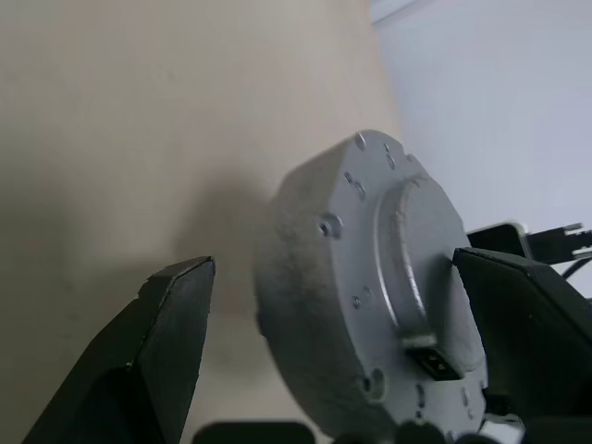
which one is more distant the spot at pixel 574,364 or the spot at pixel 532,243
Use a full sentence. Of the pair the spot at pixel 574,364 and the spot at pixel 532,243, the one farther out is the spot at pixel 532,243.
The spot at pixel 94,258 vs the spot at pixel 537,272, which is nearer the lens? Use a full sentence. In this photo, of the spot at pixel 94,258 and the spot at pixel 537,272, the one closer to the camera is the spot at pixel 537,272.
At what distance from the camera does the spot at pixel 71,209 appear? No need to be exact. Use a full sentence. The spot at pixel 71,209 has a depth from the camera of 10 centimetres.
